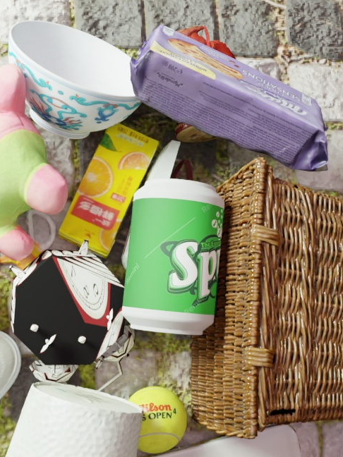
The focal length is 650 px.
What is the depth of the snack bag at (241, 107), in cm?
61.7
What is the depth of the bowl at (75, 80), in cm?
65.1
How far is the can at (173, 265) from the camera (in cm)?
61.8
